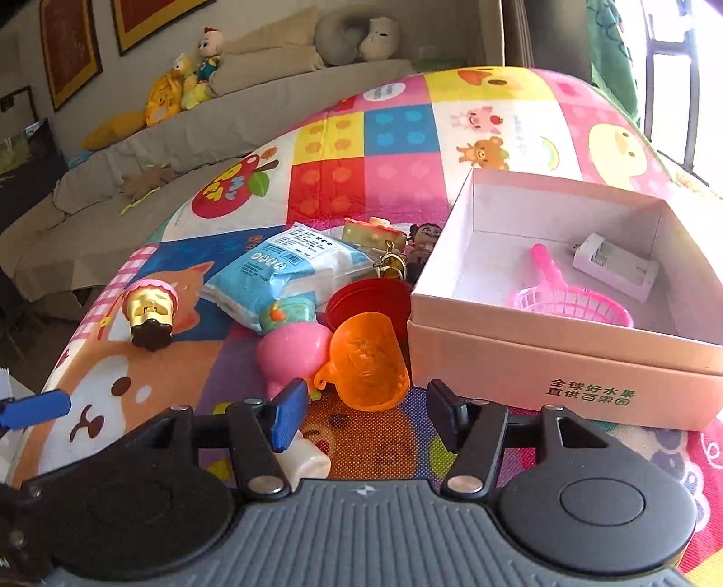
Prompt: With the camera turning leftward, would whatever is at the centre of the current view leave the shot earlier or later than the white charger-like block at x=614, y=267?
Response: Later

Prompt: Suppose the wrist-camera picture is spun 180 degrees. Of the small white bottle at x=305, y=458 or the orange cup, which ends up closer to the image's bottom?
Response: The orange cup

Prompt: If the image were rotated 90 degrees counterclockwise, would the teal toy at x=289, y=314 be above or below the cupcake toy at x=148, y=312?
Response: Above

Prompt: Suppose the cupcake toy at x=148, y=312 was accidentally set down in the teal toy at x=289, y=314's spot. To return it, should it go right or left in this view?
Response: Left

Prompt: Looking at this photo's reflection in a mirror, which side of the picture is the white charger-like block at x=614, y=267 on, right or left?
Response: Left

